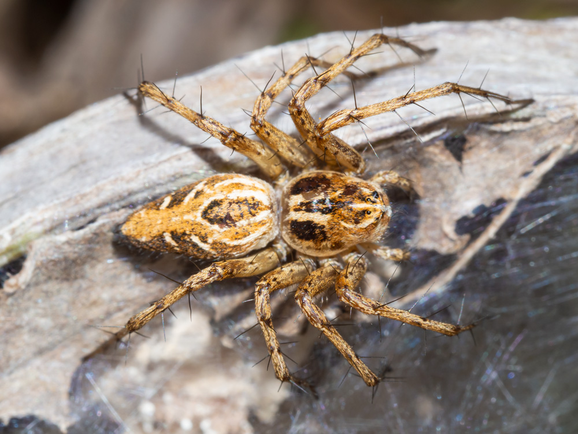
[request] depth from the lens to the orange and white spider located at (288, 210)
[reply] About 0.020 meters
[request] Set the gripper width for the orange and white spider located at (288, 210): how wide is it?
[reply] About 0.011 meters
